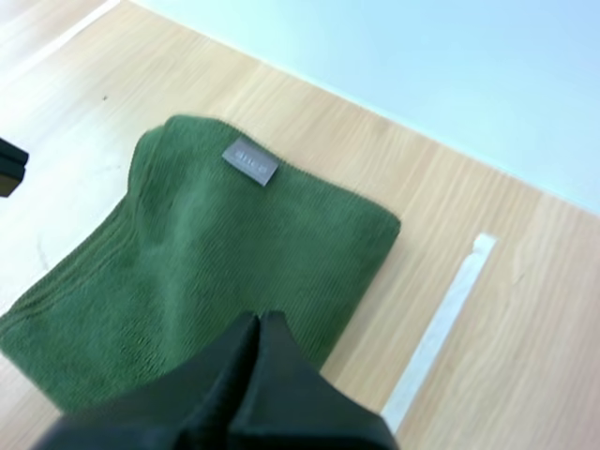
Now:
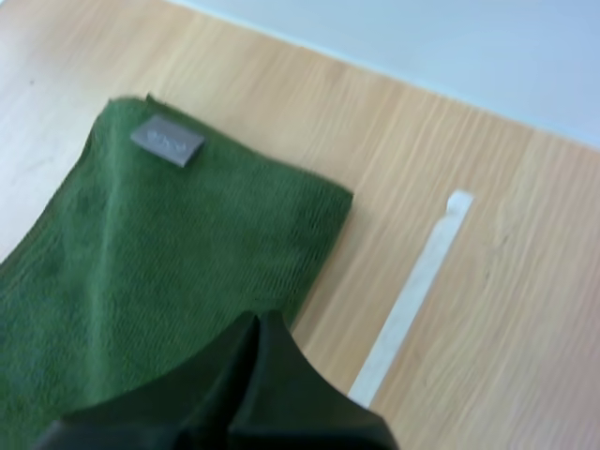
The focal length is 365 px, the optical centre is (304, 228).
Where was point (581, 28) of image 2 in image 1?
out of view
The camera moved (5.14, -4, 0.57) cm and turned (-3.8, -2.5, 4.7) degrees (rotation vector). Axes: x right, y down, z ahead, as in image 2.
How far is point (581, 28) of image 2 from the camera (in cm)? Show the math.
In image 1: out of view, so can't triangulate
Estimated depth: about 21.5 cm
